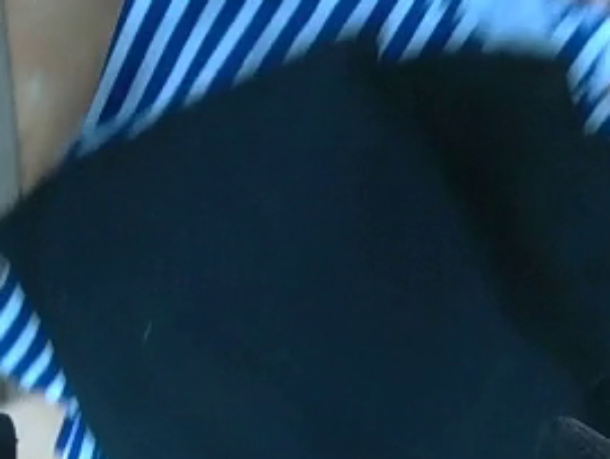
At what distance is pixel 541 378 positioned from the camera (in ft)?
0.789

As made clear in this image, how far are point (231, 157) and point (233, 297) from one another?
0.039 m

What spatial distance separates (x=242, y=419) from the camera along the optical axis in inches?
10.01

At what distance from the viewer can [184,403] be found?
0.258 metres

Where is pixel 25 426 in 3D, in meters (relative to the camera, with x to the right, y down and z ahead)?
(-0.108, 0.076, 0.335)

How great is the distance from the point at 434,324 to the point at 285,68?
7.8cm

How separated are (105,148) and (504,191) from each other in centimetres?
11.3

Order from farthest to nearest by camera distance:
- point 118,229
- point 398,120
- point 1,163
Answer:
point 1,163 → point 118,229 → point 398,120

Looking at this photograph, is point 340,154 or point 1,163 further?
point 1,163

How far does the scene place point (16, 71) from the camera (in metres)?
0.304

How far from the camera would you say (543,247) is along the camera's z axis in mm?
247

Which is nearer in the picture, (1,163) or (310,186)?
(310,186)

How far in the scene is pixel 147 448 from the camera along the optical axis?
0.878 ft

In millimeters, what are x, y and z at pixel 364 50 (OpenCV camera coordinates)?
(16, -46, 233)

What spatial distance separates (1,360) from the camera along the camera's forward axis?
11.56 inches

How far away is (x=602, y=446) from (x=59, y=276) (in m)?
0.176

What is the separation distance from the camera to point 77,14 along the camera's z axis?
0.974 feet

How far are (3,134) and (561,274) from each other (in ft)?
0.629

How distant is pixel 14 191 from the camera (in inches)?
12.30

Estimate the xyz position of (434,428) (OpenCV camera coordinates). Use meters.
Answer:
(0.037, 0.056, 0.244)

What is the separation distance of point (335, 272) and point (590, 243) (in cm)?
7.4

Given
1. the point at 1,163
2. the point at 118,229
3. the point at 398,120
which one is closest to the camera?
the point at 398,120

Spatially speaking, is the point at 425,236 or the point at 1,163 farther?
the point at 1,163
